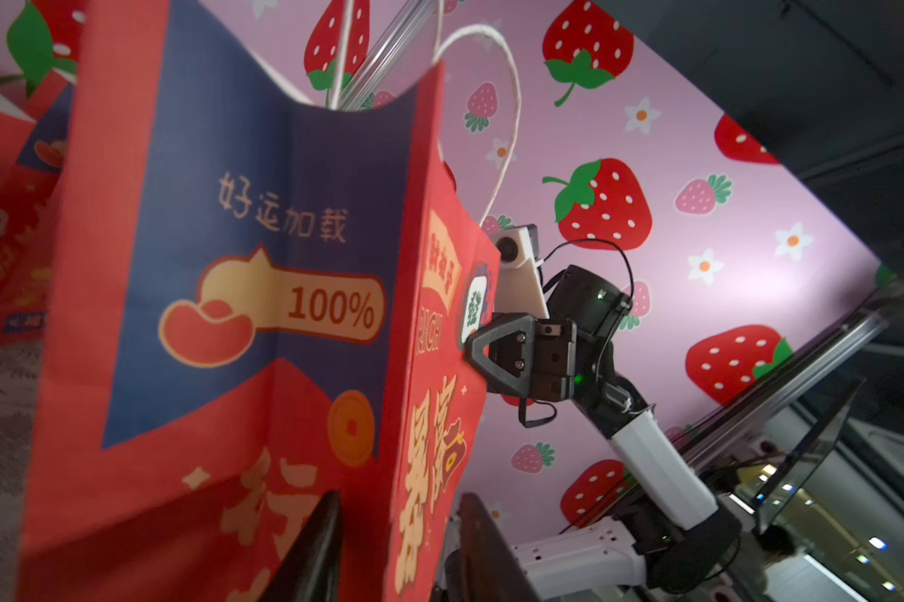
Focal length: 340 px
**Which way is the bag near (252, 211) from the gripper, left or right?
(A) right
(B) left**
(B)

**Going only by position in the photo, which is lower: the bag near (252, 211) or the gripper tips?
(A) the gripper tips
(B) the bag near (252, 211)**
(A)

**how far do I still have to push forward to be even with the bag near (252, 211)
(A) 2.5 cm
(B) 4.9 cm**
(A)

